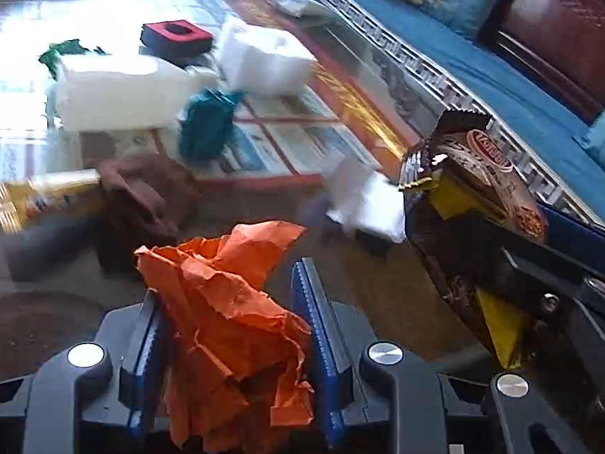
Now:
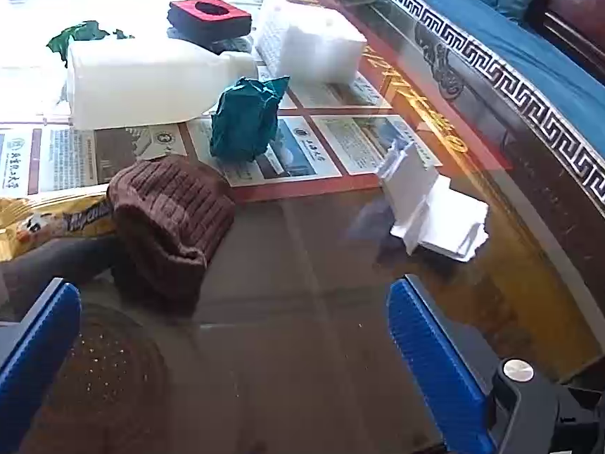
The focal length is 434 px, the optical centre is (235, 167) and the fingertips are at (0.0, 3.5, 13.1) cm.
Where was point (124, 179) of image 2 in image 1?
[112, 168]
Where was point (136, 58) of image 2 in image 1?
[119, 71]
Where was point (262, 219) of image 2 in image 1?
[222, 206]
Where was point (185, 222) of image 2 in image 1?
[161, 204]
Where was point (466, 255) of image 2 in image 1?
[399, 237]
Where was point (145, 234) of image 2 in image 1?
[130, 211]
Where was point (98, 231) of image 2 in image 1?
[89, 211]
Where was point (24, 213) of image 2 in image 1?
[32, 195]
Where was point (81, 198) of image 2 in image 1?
[78, 183]
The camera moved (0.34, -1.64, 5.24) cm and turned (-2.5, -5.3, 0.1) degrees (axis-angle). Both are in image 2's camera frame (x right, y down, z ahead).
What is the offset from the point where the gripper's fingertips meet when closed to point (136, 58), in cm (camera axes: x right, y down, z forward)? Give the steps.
Same point in image 1: (119, 71)
Lens distortion: too large to triangulate
Depth by eye ≈ 27.1 cm
Right of the camera ≈ -6.4 cm
Down from the camera ≈ -7.1 cm
From the fingertips = (right, down, depth) − fingertips = (-6.4, -7.1, 27.1) − (0.0, 3.5, 13.1) = (-6.4, -10.6, 14.0) cm
Between the fingers? no
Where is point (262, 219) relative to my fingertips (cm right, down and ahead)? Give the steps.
Same point in image 1: (222, 206)
Lens distortion: small
With the camera's turn undone = (222, 206) rotated by (2.5, 5.3, -0.1) degrees = (262, 187)
Shift in y = 187 − 219 = -32 px
Pixels from centre = 187 − 167 = 20 px
Depth = (focal length × move down − pixels from centre × move ahead) ÷ shift = (434 × (-1.64) − 20 × 5.24) ÷ (-32) = (-711.76 − 104.8) ÷ (-32) = -816.56 ÷ (-32) = 25.5 cm
Right of the camera = (x − centre x) × depth ÷ focal length = (262 − 235) × 25.5 ÷ 434 = 1.6 cm
Down from the camera = (y − centre y) × depth ÷ focal length = (219 − 167) × 25.5 ÷ 434 = 3.1 cm
From the fingertips = (right, down, depth) − fingertips = (1.6, 3.1, 25.5) − (0.0, 3.5, 13.1) = (1.6, -0.4, 12.4) cm
Between the fingers? no
